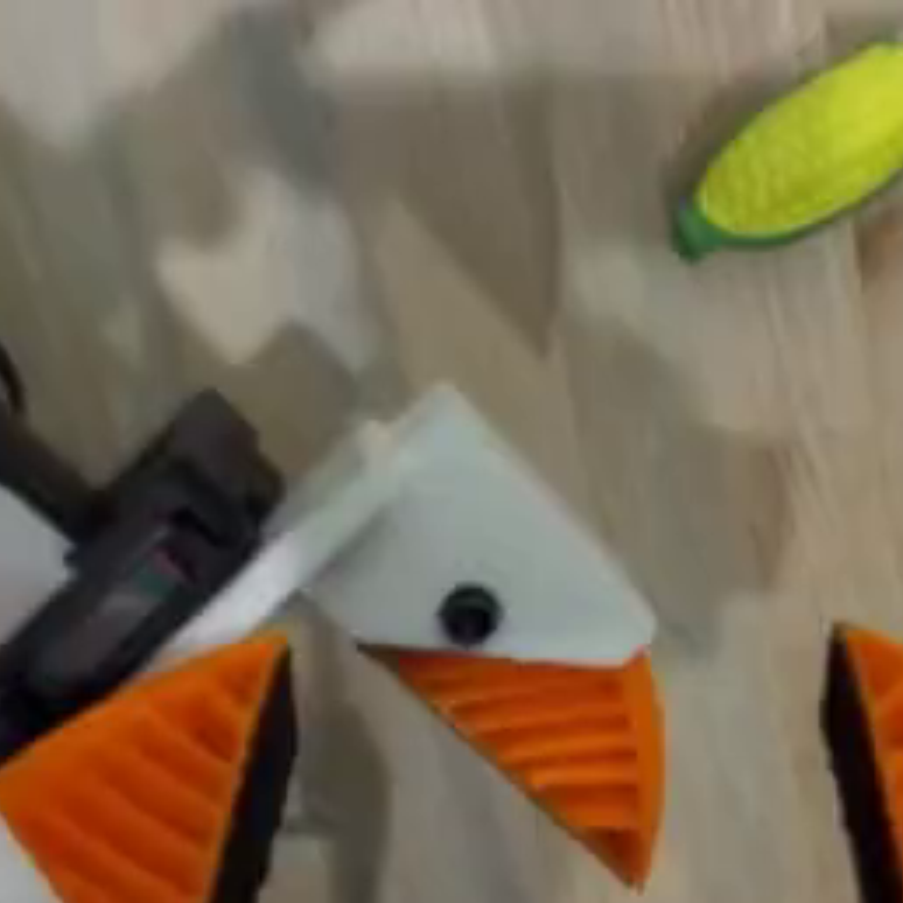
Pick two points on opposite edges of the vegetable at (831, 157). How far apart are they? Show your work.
Real span ≈ 3.6 cm
Endpoints: (788, 91), (863, 205)
Span in pixels = √((863 - 788)² + (205 - 91)²) = 136 px
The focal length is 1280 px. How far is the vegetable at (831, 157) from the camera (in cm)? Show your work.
Depth = focal length × real span / span in pixels = 1280 × 3.6 / 136 = 33.9 cm
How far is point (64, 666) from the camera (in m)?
0.193
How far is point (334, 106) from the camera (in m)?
0.350
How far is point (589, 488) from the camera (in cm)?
39.3
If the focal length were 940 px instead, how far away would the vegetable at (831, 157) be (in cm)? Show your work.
Depth = focal length × real span / span in pixels = 940 × 3.6 / 136 = 24.9 cm
